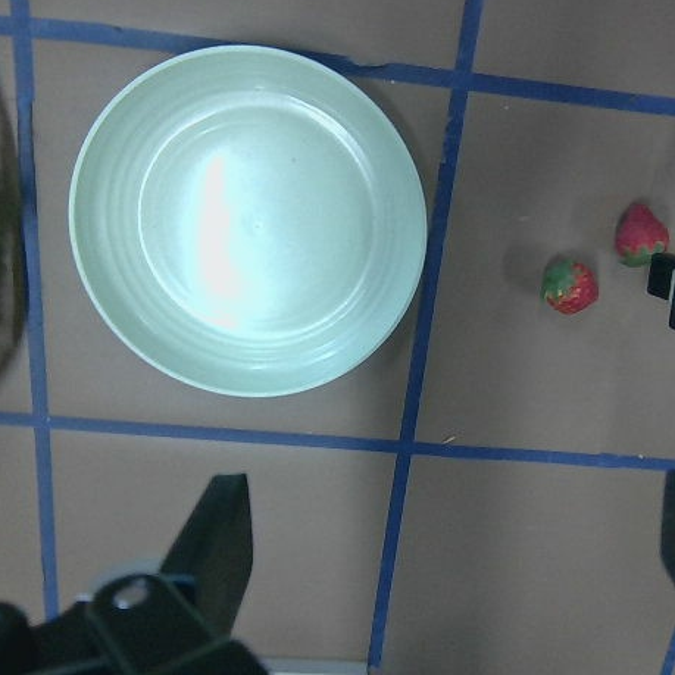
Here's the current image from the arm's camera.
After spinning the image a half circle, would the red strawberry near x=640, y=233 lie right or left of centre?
left
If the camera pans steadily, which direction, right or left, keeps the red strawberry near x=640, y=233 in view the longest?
right
